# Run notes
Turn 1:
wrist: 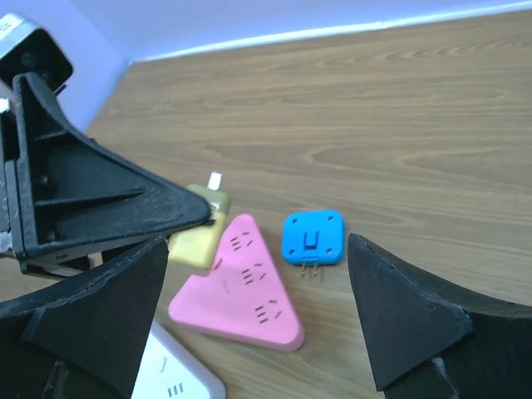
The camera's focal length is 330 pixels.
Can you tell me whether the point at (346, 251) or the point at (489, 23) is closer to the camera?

the point at (346, 251)

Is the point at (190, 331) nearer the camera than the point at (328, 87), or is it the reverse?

the point at (190, 331)

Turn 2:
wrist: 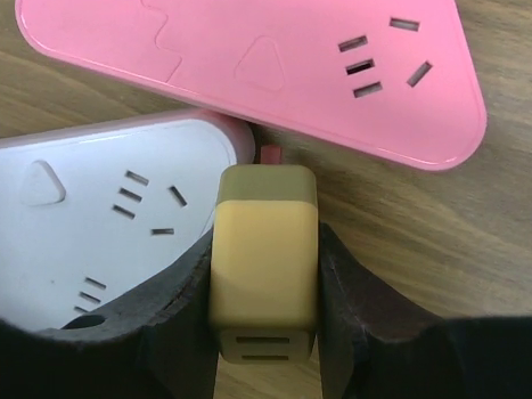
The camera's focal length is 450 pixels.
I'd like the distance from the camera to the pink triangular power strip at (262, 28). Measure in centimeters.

11.9 centimeters

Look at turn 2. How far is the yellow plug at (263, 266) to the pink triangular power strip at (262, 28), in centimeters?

6.3 centimeters

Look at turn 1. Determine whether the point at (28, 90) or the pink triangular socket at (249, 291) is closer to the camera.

the point at (28, 90)

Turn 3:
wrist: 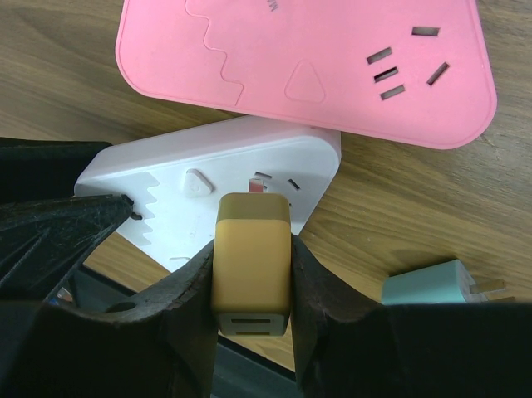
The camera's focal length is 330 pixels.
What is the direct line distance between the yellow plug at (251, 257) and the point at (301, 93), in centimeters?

6.4 centimeters

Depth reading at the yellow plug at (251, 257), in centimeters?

10.9 centimeters

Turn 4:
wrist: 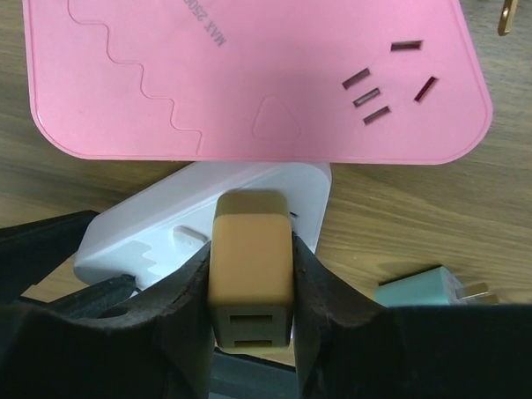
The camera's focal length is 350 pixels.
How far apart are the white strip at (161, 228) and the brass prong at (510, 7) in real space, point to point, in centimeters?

14.3 centimeters

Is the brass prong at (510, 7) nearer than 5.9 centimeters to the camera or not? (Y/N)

N

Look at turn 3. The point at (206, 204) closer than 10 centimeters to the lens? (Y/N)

N

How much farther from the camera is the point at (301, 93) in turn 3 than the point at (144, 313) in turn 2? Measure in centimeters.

4.2 centimeters

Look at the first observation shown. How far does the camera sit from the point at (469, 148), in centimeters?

33.5 centimeters

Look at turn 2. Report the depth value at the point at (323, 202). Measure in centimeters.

16.2 centimeters

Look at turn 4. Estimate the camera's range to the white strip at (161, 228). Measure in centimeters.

14.7 centimeters

